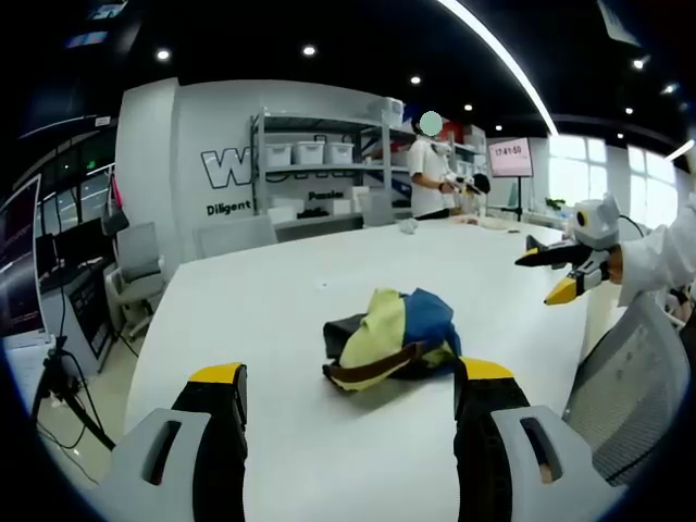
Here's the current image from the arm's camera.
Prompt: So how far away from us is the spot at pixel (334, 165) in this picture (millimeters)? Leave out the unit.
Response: 2298

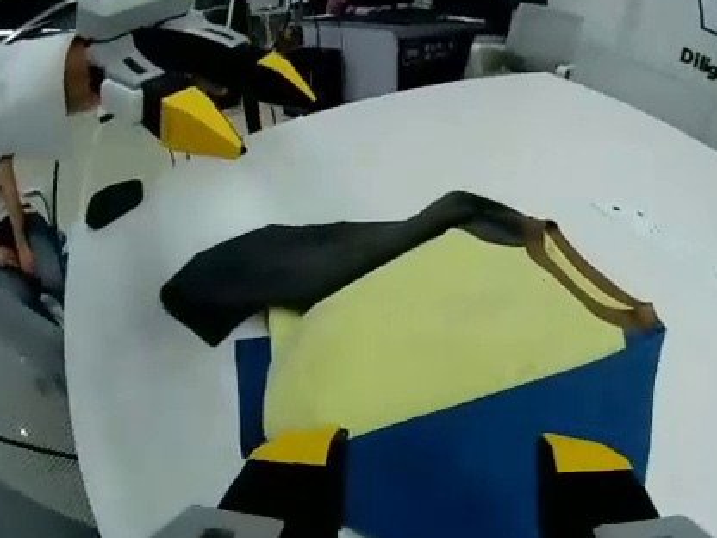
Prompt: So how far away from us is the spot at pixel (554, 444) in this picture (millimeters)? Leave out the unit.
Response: 84

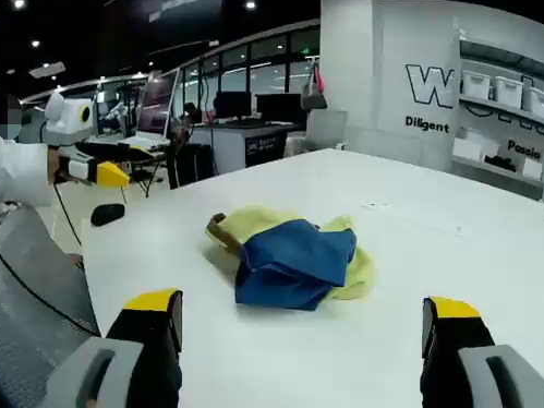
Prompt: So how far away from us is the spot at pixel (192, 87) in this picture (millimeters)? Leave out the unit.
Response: 5380

